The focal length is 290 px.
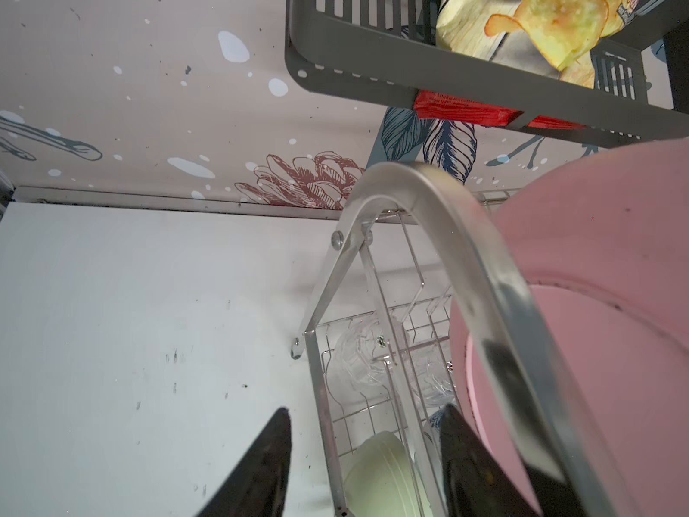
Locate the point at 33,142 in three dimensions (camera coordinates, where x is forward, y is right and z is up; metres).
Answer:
(0.415, -0.411, 0.144)

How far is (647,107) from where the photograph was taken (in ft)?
0.730

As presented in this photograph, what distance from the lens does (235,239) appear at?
19.52 inches

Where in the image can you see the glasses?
[358, 353]

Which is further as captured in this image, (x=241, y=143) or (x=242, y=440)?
(x=241, y=143)

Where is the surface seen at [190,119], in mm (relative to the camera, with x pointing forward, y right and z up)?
(407, -206, 177)

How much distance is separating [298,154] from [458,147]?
0.272 metres

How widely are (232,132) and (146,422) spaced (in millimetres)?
368

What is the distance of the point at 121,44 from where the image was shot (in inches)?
12.74

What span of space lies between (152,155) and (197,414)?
1.144 ft

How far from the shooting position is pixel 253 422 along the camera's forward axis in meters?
0.397

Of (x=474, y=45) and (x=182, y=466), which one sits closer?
(x=474, y=45)

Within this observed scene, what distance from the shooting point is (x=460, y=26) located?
0.652ft

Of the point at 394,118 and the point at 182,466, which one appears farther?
the point at 394,118

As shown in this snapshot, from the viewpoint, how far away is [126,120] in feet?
1.317

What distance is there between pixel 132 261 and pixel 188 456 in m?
0.262

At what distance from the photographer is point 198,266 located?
18.33 inches

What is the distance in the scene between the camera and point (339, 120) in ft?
1.403
